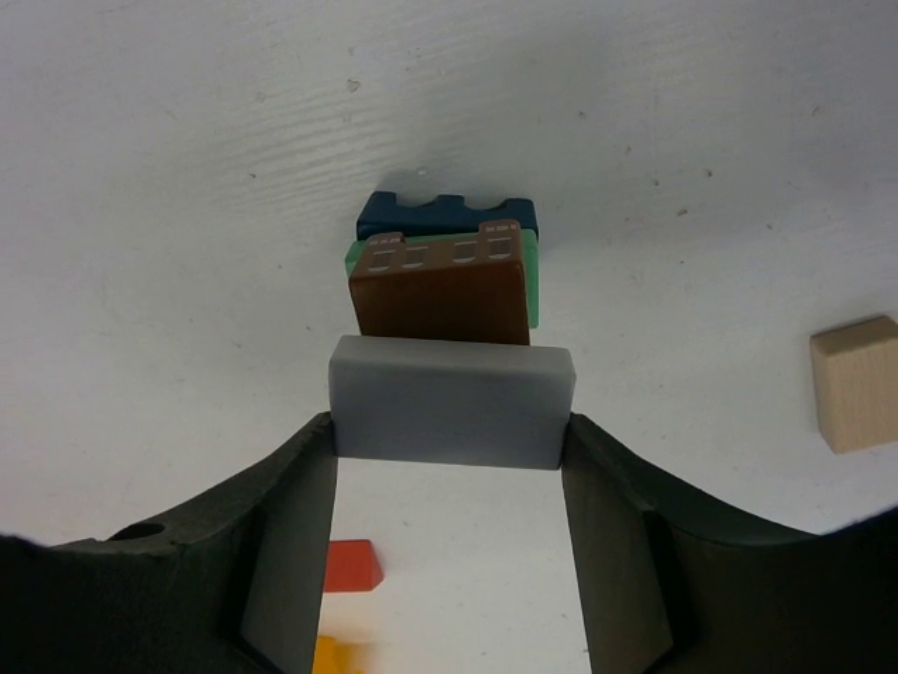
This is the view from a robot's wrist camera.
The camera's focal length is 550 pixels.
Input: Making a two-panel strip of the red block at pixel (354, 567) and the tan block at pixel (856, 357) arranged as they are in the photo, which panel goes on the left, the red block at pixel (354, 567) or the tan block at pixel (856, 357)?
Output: the red block
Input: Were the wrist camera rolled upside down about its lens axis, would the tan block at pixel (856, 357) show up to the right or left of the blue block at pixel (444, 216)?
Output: left
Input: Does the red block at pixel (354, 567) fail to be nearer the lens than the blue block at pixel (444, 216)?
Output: yes
